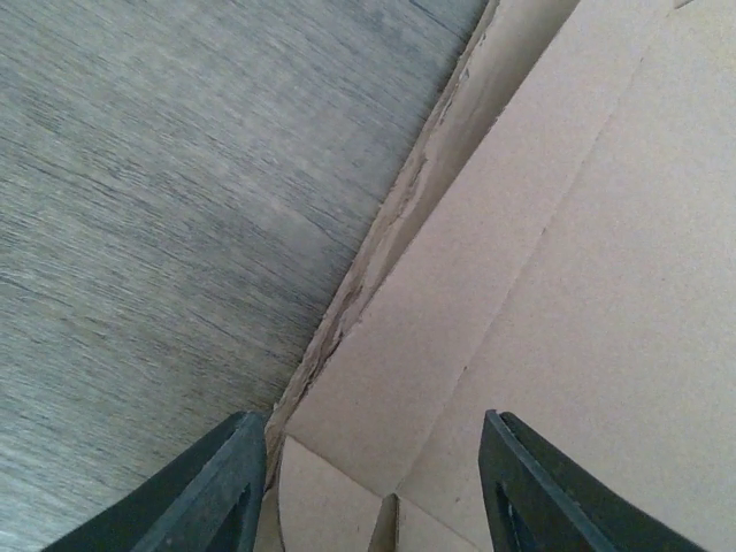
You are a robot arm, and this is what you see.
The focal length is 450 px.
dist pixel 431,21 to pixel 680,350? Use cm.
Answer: about 14.9 centimetres
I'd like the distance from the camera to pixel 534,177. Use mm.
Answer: about 131 millimetres
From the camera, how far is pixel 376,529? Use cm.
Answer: about 10.4 centimetres
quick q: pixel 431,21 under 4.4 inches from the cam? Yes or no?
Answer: no
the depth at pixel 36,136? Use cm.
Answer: about 10.4 centimetres
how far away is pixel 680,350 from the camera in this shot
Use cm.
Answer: about 16.4 centimetres
